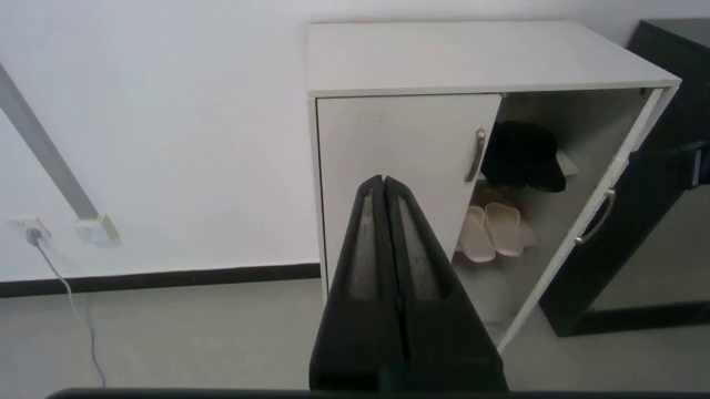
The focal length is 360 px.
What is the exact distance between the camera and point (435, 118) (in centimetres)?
46.3

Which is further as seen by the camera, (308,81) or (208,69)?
(208,69)

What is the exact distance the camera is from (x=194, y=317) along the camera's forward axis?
3.280 ft

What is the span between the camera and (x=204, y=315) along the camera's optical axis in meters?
1.005

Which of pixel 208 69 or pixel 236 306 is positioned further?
pixel 236 306

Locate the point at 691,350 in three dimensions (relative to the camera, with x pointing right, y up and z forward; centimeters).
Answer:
(93.5, -40.7, 101.2)

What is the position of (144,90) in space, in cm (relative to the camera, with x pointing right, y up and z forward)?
(-38.8, 21.1, 67.1)

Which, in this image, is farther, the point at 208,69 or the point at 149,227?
the point at 149,227

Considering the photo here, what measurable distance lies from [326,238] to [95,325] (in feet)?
2.672

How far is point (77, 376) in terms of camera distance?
2.950ft

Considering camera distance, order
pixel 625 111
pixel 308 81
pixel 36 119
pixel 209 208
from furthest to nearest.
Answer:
pixel 209 208, pixel 36 119, pixel 625 111, pixel 308 81

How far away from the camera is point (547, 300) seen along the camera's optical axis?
101.6 centimetres

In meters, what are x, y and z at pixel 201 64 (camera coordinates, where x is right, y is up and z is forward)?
(-0.276, 0.251, 0.653)

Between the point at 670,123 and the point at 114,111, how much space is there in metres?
1.015

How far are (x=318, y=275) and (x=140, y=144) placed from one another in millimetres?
584

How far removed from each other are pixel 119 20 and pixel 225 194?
15.38 inches

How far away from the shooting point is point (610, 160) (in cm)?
57.5

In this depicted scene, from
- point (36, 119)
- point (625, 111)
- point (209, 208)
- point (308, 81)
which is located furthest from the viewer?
point (209, 208)

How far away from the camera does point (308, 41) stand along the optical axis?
55.5 cm

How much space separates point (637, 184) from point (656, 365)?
1.976 ft

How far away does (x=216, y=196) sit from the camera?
0.857 meters

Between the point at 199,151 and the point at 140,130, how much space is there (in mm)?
114

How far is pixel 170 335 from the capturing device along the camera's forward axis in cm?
96.7
